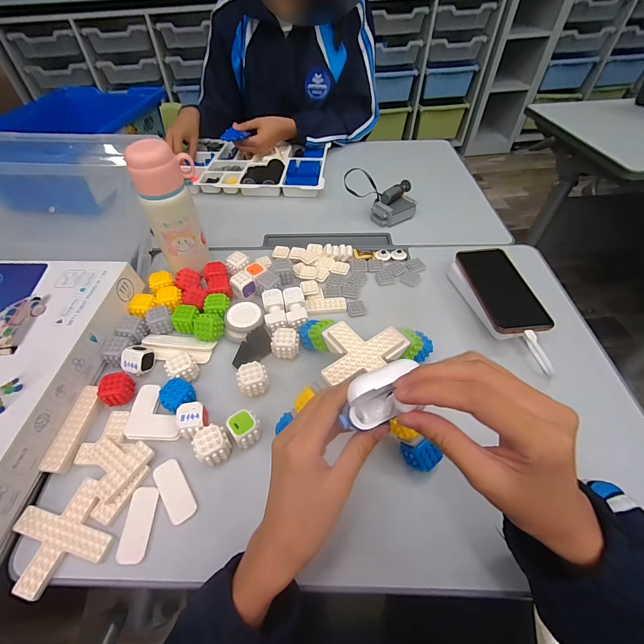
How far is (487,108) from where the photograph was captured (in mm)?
2131

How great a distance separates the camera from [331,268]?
1.881ft

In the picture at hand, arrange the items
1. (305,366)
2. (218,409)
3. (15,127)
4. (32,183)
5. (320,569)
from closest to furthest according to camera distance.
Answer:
1. (320,569)
2. (218,409)
3. (305,366)
4. (32,183)
5. (15,127)

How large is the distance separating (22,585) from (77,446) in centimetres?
12.5

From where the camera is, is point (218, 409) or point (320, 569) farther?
point (218, 409)

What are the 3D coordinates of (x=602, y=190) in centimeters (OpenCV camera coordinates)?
(149.7, -70.5, 187.2)

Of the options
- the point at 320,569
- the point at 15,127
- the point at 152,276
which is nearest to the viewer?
the point at 320,569

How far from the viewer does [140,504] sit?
340 mm

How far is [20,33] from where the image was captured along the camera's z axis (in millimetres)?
1536

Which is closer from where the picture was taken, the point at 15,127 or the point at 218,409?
the point at 218,409

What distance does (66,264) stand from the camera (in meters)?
0.49

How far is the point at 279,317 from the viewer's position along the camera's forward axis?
0.47m

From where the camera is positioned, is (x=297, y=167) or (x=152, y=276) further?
(x=297, y=167)

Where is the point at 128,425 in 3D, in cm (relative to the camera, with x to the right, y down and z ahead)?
(-23.1, 12.4, 38.6)

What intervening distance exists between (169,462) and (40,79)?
7.637ft

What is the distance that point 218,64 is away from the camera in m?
0.90

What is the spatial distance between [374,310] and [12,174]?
2.264ft

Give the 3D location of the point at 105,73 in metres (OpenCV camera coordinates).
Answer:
(-1.152, -1.319, 1.712)

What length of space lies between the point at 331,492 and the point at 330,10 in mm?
1025

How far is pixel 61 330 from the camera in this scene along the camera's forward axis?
410mm

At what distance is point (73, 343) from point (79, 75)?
2.12 meters

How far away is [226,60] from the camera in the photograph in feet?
2.90

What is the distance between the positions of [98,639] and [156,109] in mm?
1225
